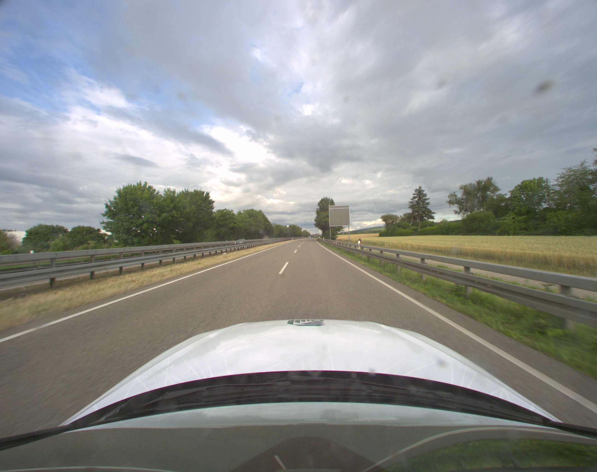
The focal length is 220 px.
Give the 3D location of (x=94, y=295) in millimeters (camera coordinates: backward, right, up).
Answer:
(-5754, -5370, -1554)

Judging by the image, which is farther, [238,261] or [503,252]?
[503,252]

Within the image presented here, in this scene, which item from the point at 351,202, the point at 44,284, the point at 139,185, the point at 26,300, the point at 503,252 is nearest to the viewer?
the point at 26,300

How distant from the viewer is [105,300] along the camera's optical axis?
555 centimetres

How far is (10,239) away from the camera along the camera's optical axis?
71181mm

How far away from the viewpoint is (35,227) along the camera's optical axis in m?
74.6

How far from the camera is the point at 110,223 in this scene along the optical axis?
2914 centimetres

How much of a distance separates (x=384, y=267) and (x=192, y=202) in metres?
36.6

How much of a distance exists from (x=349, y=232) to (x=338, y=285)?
3419 cm

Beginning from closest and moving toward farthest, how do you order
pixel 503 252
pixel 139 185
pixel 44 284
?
pixel 44 284 < pixel 503 252 < pixel 139 185

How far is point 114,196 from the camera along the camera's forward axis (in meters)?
29.9

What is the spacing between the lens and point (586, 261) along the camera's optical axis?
1094 centimetres

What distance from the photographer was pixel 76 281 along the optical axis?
334 inches

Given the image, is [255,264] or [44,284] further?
[255,264]

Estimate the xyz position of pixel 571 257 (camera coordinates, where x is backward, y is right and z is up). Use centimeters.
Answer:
(-1161, 1396, -115)

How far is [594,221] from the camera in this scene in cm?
3045

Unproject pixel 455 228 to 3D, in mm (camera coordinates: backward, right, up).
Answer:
(-53308, 36559, 1427)

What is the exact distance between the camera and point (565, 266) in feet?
38.1

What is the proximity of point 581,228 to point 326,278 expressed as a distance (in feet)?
138

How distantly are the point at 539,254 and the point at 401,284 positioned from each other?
12582 millimetres

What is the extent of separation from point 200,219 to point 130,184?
1069 cm

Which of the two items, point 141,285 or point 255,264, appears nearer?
point 141,285

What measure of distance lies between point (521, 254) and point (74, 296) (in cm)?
2150
